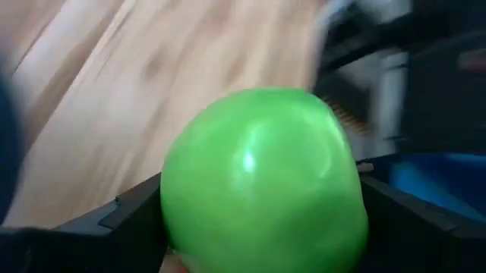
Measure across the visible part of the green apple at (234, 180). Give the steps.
Actual size ≈ 7.0 cm
Endpoints: (161, 180), (359, 180)
Size in the image = 359 - 161 = 198 px
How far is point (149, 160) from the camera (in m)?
0.286
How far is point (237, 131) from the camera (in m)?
0.081
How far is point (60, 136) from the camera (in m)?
0.241
